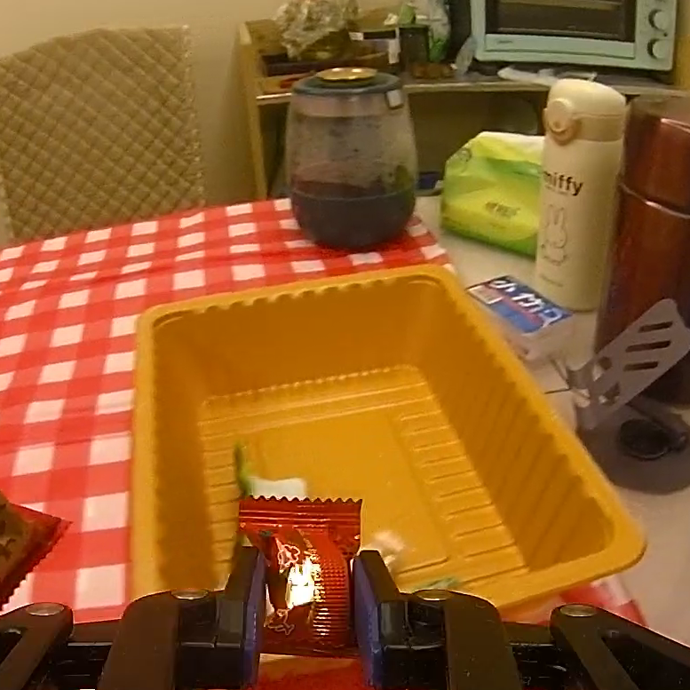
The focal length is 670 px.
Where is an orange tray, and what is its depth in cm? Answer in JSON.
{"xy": [376, 387], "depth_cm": 45.4}
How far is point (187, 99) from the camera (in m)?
1.171
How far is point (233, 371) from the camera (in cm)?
45.1
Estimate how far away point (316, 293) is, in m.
0.441
